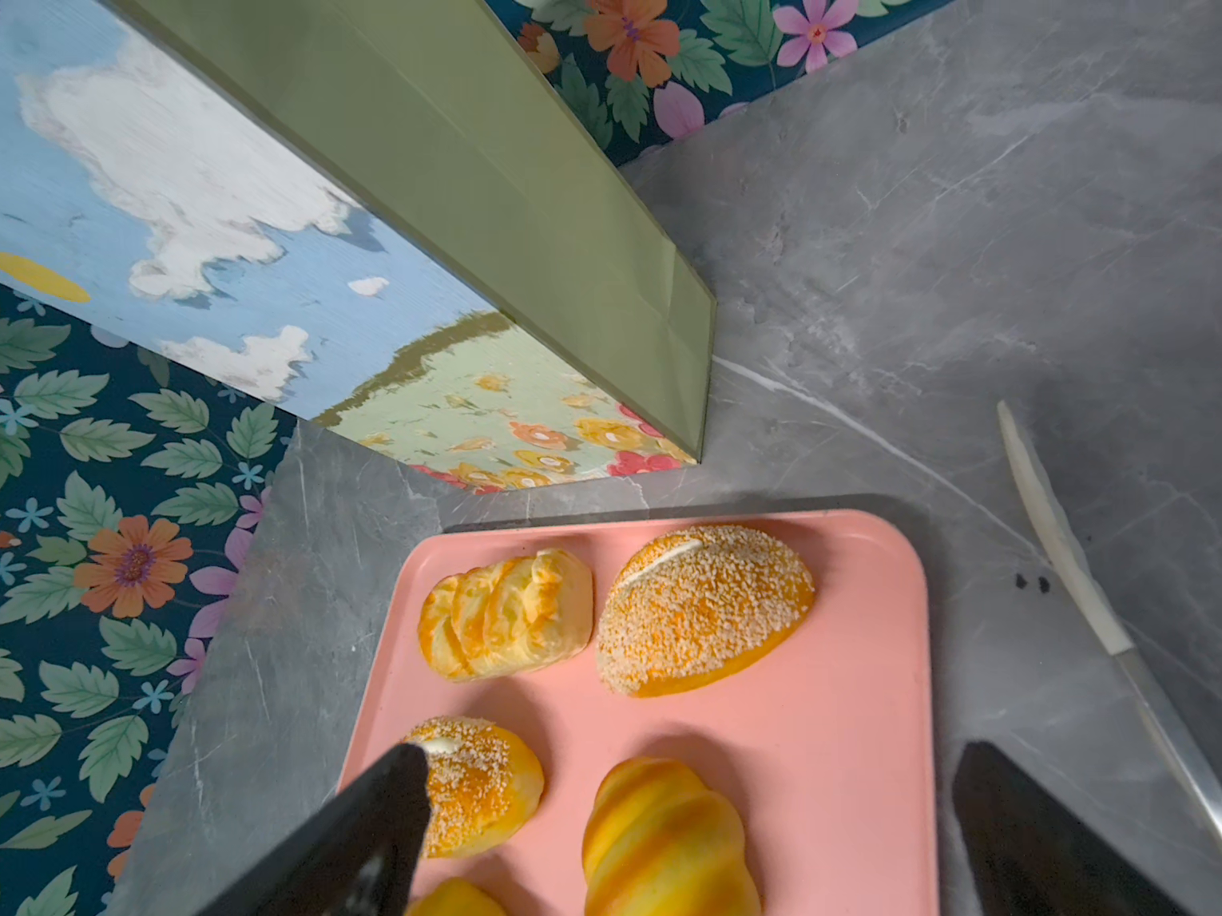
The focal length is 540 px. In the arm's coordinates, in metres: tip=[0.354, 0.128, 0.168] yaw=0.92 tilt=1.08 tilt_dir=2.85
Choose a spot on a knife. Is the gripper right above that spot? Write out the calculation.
Knife: pixel (1065, 553)
Where the gripper would land: (902, 777)
Gap right in the picture ≈ 0.072 m
Gap up in the picture ≈ 0.061 m
Picture right, in the arm's axes = (cos(yaw), sin(yaw)) = (cos(0.92), sin(0.92)) = (0.606, 0.796)
Picture up, in the arm's axes = (-sin(yaw), cos(yaw)) = (-0.796, 0.606)
Move = gap right × picture right + gap up × picture up = 0.072 × (0.606, 0.796) + 0.061 × (-0.796, 0.606) = (-0.005, 0.094) m
New position = tip + move = (0.354, 0.128) + (-0.005, 0.094) = (0.349, 0.222) m
Distance to move = √((-0.005)² + 0.094²) = 0.094 m
Lined up (within 0.02 m)? 0.094 ≥ 0.02, so no
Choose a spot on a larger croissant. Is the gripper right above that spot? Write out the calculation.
Larger croissant: pixel (671, 883)
Where the gripper would land: (902, 777)
Gap right in the picture ≈ -0.078 m
Gap up in the picture ≈ -0.032 m
Picture right, in the arm's axes = (cos(yaw), sin(yaw)) = (cos(0.92), sin(0.92)) = (0.606, 0.796)
Picture up, in the arm's axes = (-sin(yaw), cos(yaw)) = (-0.796, 0.606)
Move = gap right × picture right + gap up × picture up = -0.078 × (0.606, 0.796) + (-0.032) × (-0.796, 0.606) = (-0.022, -0.081) m
New position = tip + move = (0.354, 0.128) + (-0.022, -0.081) = (0.332, 0.047) m
Distance to move = √((-0.022)² + (-0.081)²) = 0.084 m
Lined up (within 0.02 m)? 0.084 ≥ 0.02, so no
